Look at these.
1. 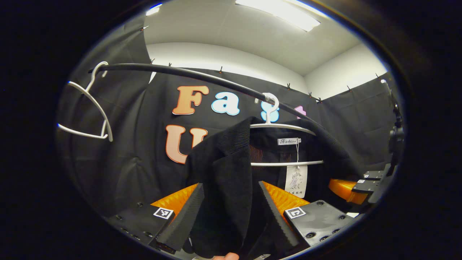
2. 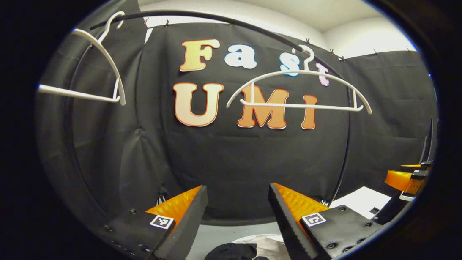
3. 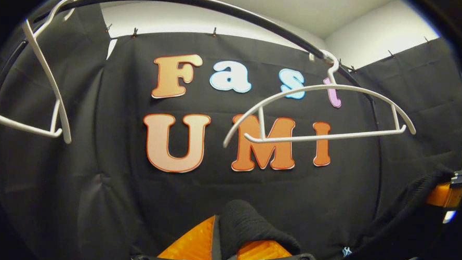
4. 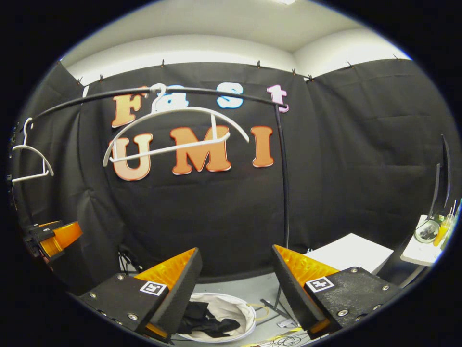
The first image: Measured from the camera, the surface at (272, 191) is 0.113m away.
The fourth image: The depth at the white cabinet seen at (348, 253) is 0.507m.
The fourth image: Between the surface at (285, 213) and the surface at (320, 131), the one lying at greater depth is the surface at (320, 131).
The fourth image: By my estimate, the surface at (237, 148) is 1.012m from the camera.
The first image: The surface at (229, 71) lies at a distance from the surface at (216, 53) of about 0.877m.
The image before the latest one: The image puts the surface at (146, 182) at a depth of 0.721m.
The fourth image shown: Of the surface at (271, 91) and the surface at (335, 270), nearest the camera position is the surface at (335, 270).
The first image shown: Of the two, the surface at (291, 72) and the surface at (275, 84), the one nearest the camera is the surface at (275, 84).
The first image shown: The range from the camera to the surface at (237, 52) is 1.650m.
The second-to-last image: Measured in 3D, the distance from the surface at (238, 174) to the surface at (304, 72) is 0.893m.
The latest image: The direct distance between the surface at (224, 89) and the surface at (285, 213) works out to 1.028m.
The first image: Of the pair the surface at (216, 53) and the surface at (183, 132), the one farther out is the surface at (216, 53).
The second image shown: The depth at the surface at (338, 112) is 0.941m.
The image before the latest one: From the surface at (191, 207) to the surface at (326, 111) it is 1.004m.
